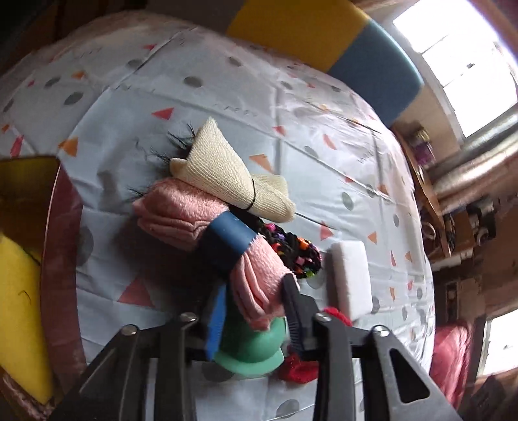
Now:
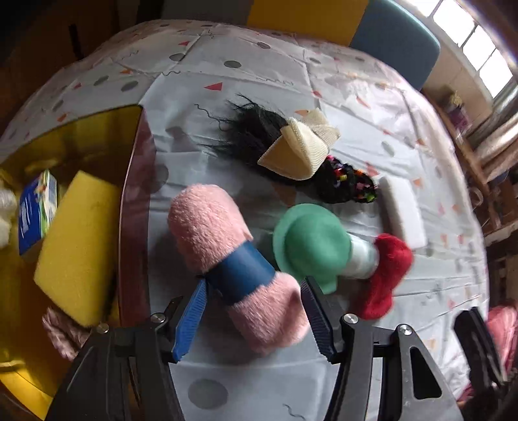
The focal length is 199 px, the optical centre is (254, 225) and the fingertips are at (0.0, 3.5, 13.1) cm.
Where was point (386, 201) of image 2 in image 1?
[336, 270]
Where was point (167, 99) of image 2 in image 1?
[106, 128]
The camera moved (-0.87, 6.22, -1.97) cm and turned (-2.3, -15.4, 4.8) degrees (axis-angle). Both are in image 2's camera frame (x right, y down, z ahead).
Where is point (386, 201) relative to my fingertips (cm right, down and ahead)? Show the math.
In image 1: (336, 270)
Lens distortion: too large to triangulate
Depth ≈ 20.2 cm
Right of the camera ≈ 16.0 cm
Down from the camera ≈ -2.9 cm
From the fingertips = (right, down, depth) - fingertips = (16.0, -2.9, 20.2) - (0.0, 3.5, 13.1) = (16.0, -6.4, 7.1) cm
If I closed now, would that point be between the fingertips? no
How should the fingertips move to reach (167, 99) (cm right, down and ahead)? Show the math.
In image 1: (106, 128)
Lens distortion: too large to triangulate
Depth ≈ 19.4 cm
Right of the camera ≈ -10.9 cm
Down from the camera ≈ -15.7 cm
From the fingertips = (right, down, depth) - fingertips = (-10.9, -15.7, 19.4) - (0.0, 3.5, 13.1) = (-10.9, -19.2, 6.3) cm
If I closed now, would that point be between the fingertips? no
